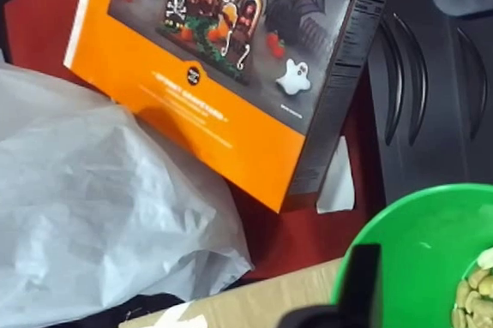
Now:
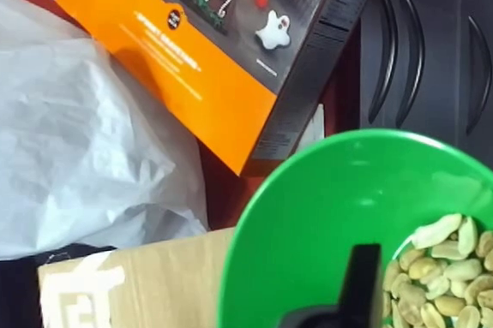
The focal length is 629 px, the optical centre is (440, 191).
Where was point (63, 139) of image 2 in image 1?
[109, 201]
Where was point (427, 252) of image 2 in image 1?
[492, 271]
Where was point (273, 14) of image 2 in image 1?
[291, 62]
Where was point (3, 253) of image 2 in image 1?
[72, 314]
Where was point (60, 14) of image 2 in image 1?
[77, 82]
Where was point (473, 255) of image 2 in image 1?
out of view
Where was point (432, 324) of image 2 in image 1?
out of view
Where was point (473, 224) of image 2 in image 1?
out of view
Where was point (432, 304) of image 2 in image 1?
out of view
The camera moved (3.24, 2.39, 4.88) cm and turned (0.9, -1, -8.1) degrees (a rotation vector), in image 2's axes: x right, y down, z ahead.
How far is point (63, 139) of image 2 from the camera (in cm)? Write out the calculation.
In image 1: (109, 201)
Lens distortion: small
With the camera's turn undone = (109, 201) rotated by (-0.9, 1, 8.1) degrees = (124, 165)
Shift in x = 124 - 63 = 61 px
Pixels from centre = 124 - 440 = -316 px
Depth = (focal length * move right - pixels from centre * move ahead) / shift = (629 * 3.24 - (-316) * 4.88) / 61 = (2037.96 - (-1542.08)) / 61 = 3580.04 / 61 = 58.7 cm
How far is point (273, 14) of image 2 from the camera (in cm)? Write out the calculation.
In image 1: (291, 62)
Lens distortion: small
With the camera's turn undone = (291, 62) rotated by (-0.9, 1, 8.1) degrees = (322, 54)
Shift in x = 322 - 273 = 49 px
Pixels from centre = 322 - 440 = -118 px
Depth = (focal length * move right - pixels from centre * move ahead) / shift = (629 * 3.24 - (-118) * 4.88) / 49 = (2037.96 - (-575.84)) / 49 = 2613.8 / 49 = 53.3 cm
